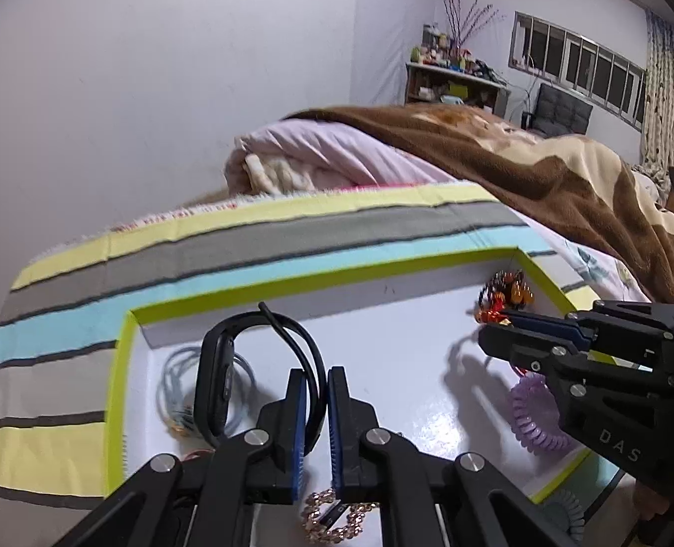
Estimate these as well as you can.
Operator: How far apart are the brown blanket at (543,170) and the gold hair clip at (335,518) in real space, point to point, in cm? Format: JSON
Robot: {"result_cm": 70.0}
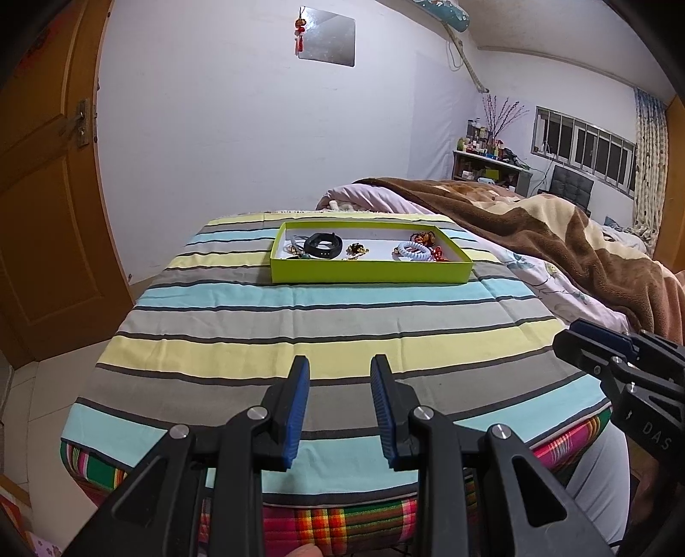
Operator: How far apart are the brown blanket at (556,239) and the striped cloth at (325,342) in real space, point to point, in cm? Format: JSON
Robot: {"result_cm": 84.8}
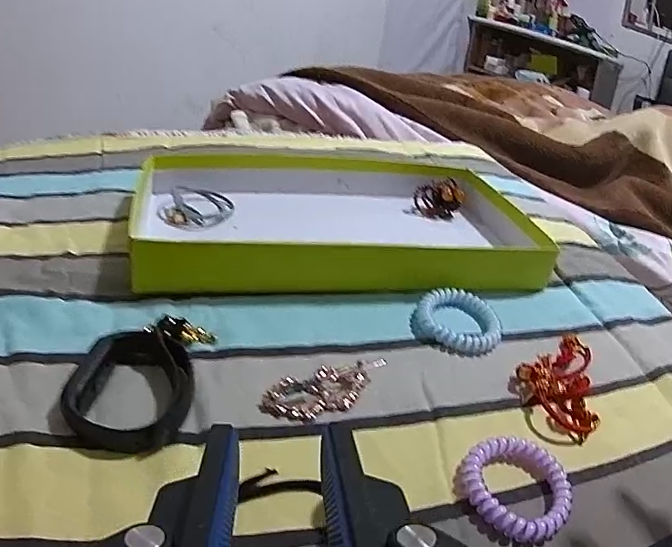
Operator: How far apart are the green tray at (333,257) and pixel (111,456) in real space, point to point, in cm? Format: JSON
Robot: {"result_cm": 16.1}
